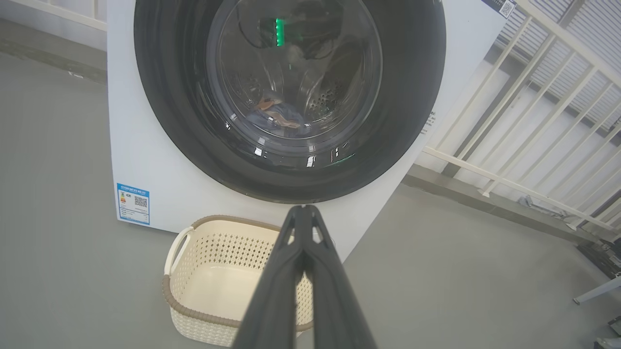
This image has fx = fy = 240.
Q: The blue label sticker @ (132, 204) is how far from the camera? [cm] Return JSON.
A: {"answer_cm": 49.5}
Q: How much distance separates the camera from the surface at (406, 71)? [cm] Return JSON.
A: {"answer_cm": 36.4}
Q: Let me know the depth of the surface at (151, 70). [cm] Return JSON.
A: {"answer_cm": 33.2}
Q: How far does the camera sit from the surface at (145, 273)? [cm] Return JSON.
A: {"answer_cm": 46.1}
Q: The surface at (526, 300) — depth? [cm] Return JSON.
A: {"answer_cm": 83.3}
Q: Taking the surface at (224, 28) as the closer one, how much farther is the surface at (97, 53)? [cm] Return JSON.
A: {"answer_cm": 64.9}
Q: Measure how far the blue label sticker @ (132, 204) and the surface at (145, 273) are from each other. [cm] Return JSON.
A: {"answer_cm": 14.8}
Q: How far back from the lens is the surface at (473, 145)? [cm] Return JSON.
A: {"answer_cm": 146.7}
